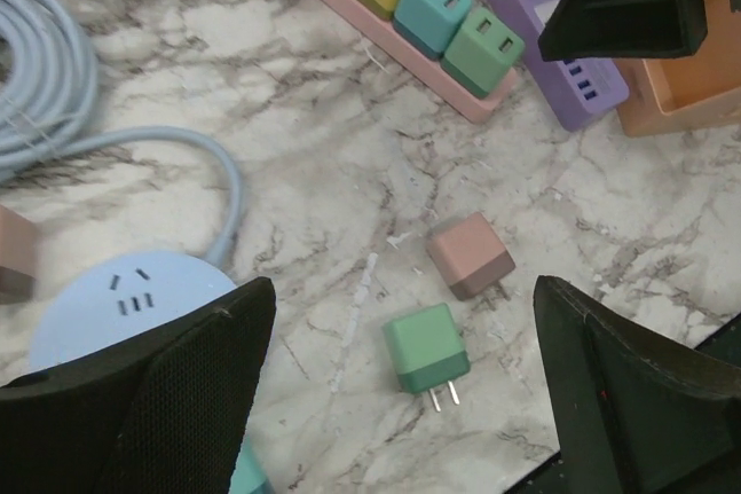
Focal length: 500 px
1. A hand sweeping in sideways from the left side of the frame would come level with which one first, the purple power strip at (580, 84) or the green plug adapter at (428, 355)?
the green plug adapter
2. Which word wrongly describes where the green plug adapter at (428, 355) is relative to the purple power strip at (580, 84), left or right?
right
